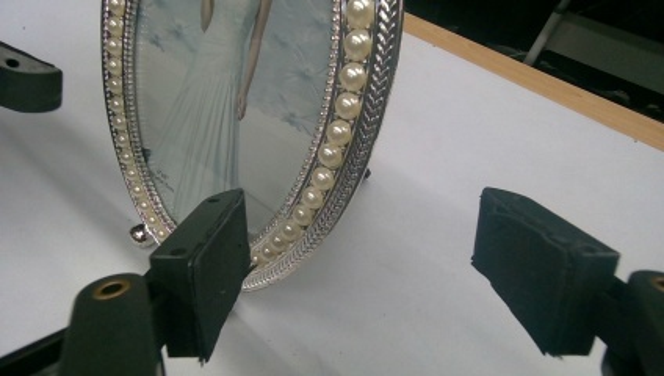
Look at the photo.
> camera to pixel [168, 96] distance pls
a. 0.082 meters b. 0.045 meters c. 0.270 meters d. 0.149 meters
d. 0.149 meters
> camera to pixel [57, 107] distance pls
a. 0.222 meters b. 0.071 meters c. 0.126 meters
c. 0.126 meters
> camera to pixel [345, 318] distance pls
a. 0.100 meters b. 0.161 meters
b. 0.161 meters
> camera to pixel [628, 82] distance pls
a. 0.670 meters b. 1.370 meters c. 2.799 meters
b. 1.370 meters
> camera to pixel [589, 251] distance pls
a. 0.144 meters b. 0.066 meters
b. 0.066 meters
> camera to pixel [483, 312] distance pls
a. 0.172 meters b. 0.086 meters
a. 0.172 meters
